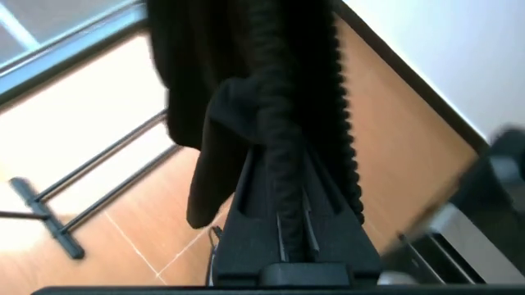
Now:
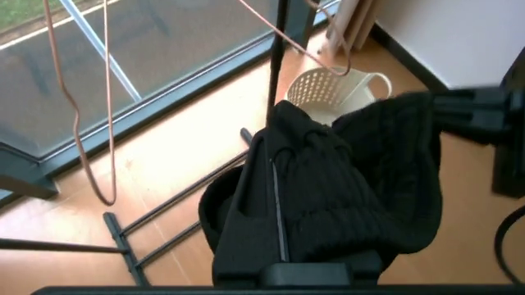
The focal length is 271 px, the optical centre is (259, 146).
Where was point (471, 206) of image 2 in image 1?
[392, 137]
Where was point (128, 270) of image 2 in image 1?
[52, 236]
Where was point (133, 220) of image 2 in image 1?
[49, 184]
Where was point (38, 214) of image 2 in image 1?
out of view
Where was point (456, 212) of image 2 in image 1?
[380, 144]
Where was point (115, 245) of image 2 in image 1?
[31, 210]
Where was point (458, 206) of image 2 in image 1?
[382, 138]
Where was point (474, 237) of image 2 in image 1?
[394, 164]
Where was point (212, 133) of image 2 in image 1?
[136, 80]
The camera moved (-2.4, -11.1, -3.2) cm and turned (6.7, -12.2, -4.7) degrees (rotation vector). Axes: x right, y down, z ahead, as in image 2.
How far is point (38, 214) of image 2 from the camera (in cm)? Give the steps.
Same point in image 1: out of view, so can't triangulate
Depth ~ 117.3 cm
